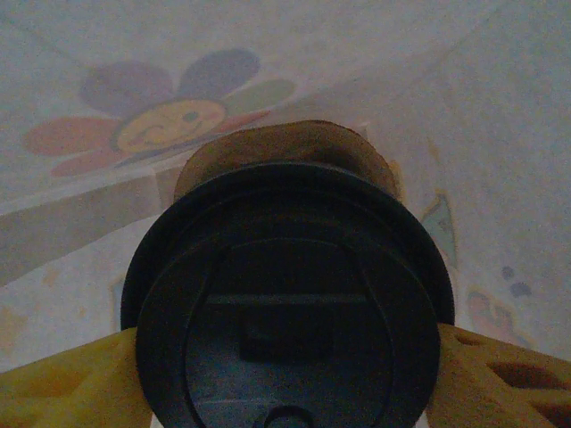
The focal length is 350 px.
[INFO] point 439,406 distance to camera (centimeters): 8.0
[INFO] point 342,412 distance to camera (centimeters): 8.0
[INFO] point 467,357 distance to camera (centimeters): 7.1
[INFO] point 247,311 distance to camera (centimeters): 7.5
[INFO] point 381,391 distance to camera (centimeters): 7.9
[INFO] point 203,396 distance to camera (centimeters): 7.9
